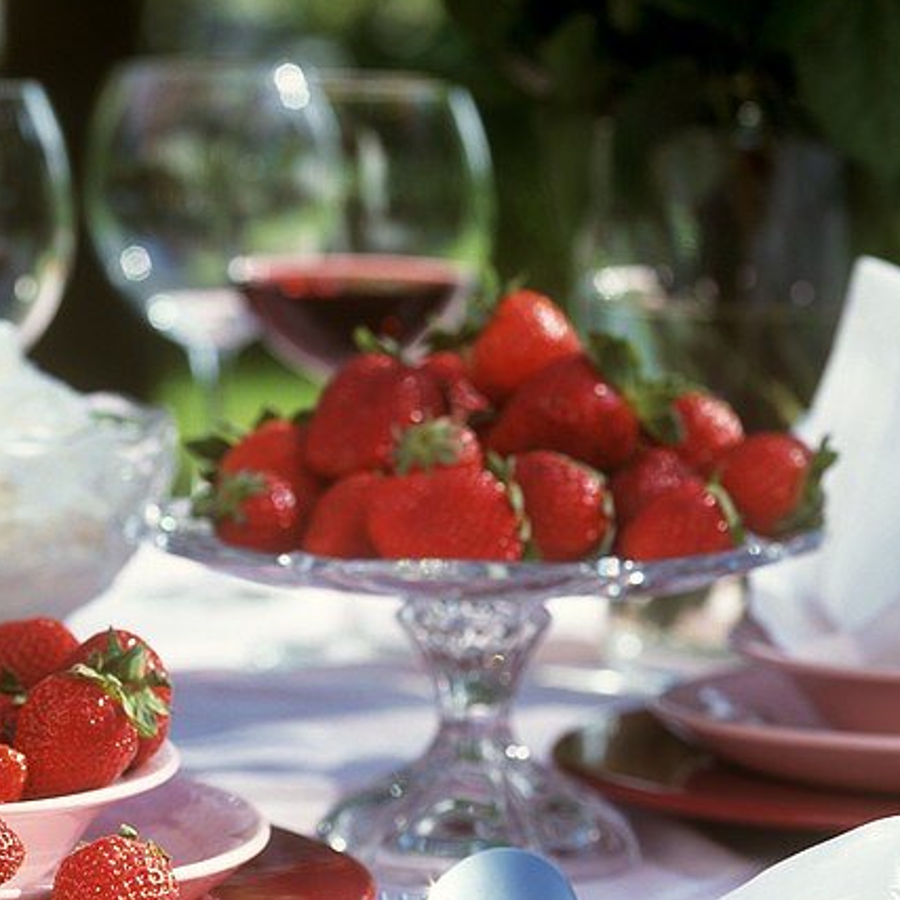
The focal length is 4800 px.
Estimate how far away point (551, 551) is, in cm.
138.9
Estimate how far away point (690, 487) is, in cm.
140.4
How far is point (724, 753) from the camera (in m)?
1.48
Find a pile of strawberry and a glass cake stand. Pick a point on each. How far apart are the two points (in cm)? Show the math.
Pile of strawberry: pixel (509, 458), depth ≈ 141.6 cm
Glass cake stand: pixel (475, 694), depth ≈ 147.7 cm
Offset across the image ≈ 7.7 cm
Depth offset = 147.7 - 141.6 = 6.1 cm
Total distance = √(offset across the image² + depth offset²) = √(7.7² + 6.1²) = 9.8 cm
